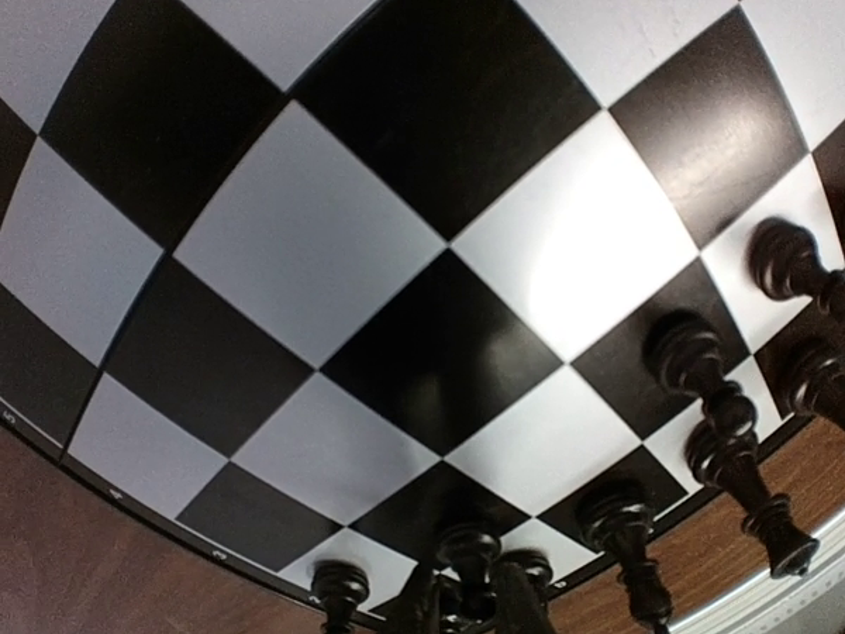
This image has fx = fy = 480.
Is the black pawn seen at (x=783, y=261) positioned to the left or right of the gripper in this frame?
Right.
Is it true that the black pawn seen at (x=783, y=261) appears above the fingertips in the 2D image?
Yes.
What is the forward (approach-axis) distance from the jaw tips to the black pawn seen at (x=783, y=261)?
10 millimeters.
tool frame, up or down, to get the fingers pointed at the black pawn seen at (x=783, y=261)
Up.
